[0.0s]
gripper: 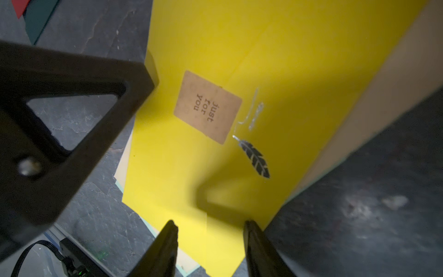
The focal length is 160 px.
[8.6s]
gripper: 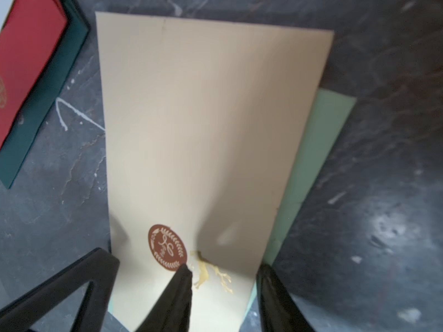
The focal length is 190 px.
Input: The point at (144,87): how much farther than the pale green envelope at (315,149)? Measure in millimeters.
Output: About 27 mm
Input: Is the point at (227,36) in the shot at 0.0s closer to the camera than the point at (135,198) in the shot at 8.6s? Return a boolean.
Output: True
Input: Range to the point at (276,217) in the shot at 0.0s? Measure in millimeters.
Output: About 88 mm
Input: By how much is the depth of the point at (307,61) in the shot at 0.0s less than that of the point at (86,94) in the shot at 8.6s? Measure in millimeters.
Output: 57 mm
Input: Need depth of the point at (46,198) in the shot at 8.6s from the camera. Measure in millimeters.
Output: About 179 mm
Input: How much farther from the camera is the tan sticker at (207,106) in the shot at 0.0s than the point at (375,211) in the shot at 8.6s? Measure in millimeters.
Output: 21 mm
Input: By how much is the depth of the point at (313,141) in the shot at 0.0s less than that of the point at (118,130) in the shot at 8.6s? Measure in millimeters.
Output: 45 mm
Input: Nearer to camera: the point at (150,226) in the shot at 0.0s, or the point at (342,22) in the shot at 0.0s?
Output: The point at (342,22) in the shot at 0.0s
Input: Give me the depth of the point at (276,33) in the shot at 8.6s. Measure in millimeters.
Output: About 67 mm
